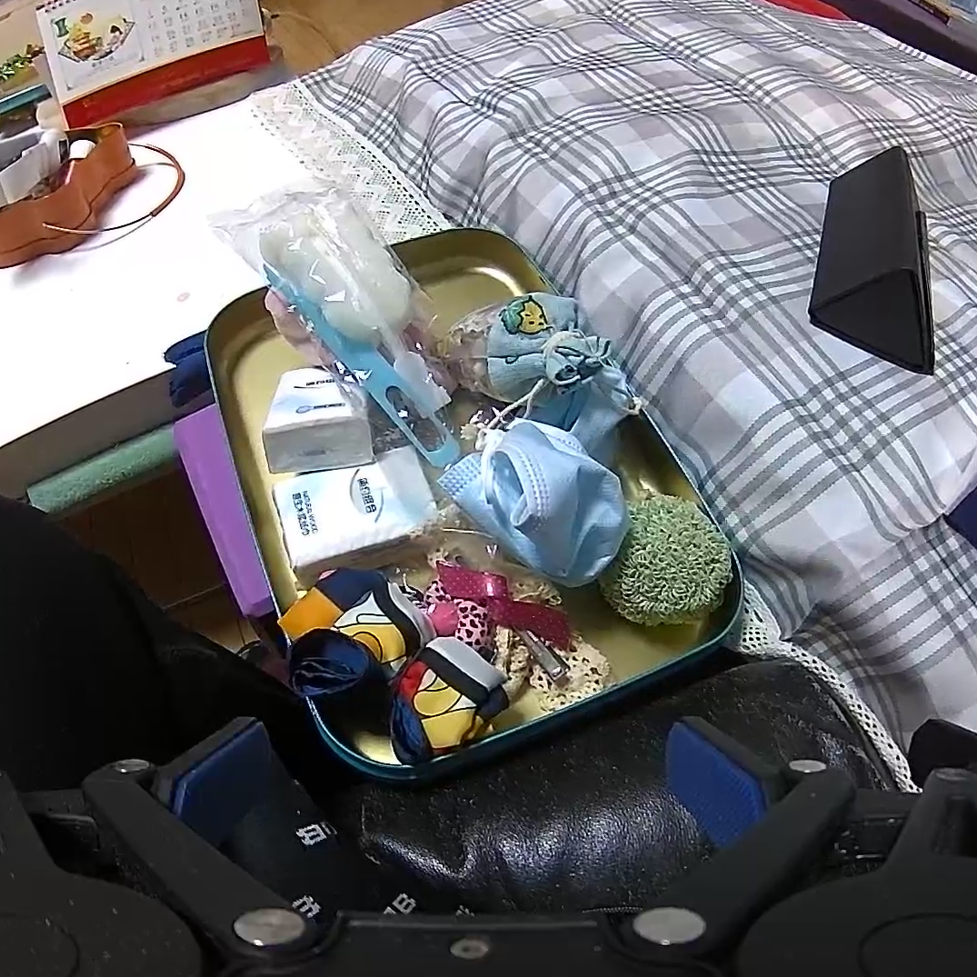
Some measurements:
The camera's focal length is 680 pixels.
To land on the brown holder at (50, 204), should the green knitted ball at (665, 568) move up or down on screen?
up
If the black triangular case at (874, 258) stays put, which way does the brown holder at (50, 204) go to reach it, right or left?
right
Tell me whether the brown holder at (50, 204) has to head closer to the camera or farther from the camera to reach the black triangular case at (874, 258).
closer
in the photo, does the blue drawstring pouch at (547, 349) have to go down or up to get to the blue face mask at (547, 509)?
down
